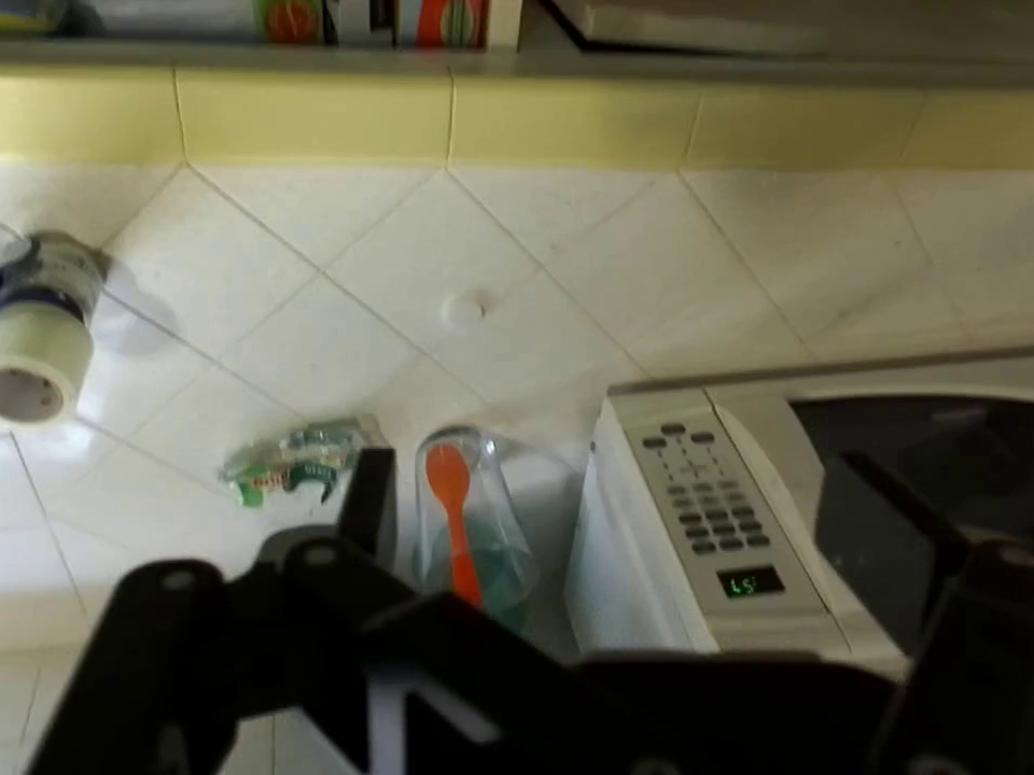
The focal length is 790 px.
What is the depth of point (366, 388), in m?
0.608
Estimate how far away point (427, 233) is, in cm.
52.3
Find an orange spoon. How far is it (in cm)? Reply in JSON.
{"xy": [446, 469], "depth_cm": 63.3}
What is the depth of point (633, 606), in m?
0.583
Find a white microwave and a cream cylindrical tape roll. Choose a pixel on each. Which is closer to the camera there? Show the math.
White microwave: at (700, 577), depth ≈ 48.9 cm
Cream cylindrical tape roll: at (25, 375), depth ≈ 43.4 cm
Comparison: 43.4 < 48.9
Answer: cream cylindrical tape roll
